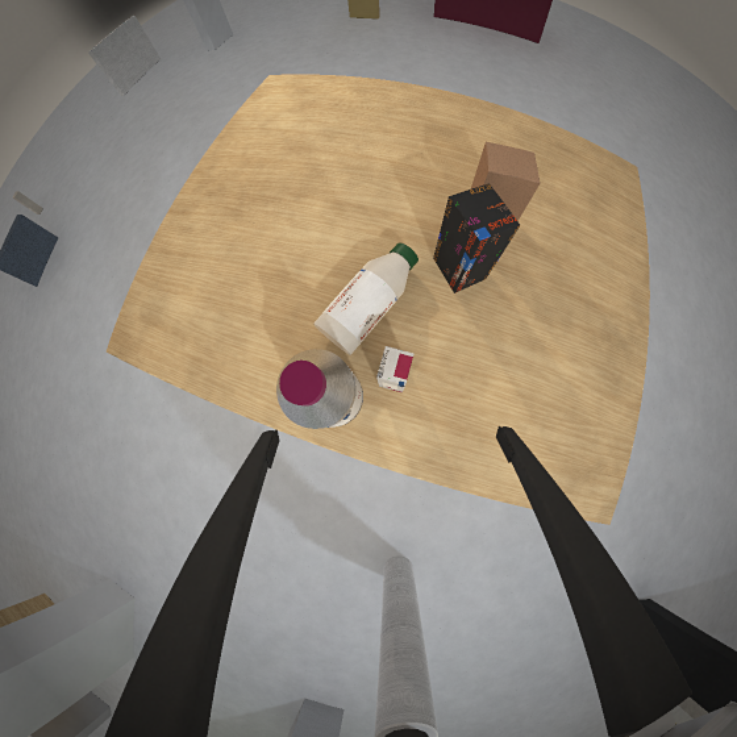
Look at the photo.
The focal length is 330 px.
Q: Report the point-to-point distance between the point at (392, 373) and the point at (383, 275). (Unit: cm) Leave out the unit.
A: 10.5
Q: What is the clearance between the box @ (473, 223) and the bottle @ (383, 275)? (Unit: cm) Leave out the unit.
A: 2.5
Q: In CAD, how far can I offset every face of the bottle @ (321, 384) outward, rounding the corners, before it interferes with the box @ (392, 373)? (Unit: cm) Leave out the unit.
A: 1.8
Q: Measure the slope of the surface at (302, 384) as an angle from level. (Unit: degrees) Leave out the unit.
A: 0
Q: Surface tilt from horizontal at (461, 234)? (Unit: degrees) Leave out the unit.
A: 90
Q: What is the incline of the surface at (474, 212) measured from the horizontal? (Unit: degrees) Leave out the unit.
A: 0
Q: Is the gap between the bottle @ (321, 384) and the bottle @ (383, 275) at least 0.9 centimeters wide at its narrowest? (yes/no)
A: yes
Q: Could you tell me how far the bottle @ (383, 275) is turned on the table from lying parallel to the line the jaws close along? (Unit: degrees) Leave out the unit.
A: 50
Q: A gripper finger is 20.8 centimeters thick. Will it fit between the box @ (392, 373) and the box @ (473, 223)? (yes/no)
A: no
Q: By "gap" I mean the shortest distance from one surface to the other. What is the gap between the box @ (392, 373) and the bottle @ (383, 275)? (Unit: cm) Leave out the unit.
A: 2.9
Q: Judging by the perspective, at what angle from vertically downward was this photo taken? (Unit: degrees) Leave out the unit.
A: 10
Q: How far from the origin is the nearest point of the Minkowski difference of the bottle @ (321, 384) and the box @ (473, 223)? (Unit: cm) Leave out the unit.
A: 14.4
